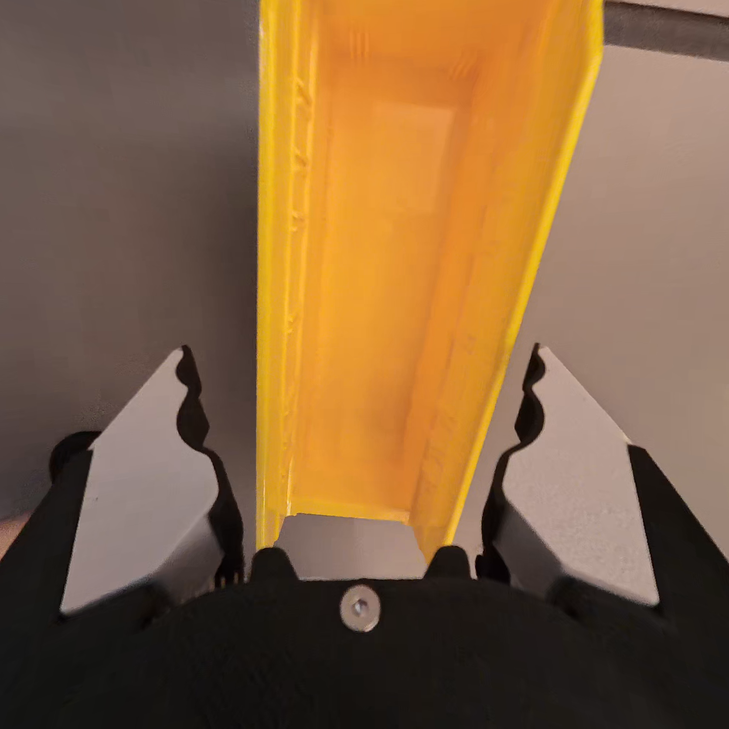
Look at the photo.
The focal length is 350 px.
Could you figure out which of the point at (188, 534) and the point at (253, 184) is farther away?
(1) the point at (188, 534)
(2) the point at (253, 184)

(2) the point at (253, 184)

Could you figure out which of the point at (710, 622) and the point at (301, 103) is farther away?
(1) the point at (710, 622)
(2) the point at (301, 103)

(2) the point at (301, 103)

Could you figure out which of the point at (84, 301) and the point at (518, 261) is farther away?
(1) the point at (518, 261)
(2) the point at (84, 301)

(2) the point at (84, 301)

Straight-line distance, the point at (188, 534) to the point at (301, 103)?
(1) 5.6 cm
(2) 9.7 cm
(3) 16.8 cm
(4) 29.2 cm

(3) 16.8 cm

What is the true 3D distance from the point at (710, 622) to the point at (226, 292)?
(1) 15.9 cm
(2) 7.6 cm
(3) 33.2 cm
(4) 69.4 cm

(3) 33.2 cm

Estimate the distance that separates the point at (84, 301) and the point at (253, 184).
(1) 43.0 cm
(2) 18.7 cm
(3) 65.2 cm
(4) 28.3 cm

(2) 18.7 cm

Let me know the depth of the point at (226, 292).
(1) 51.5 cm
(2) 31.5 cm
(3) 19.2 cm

(2) 31.5 cm

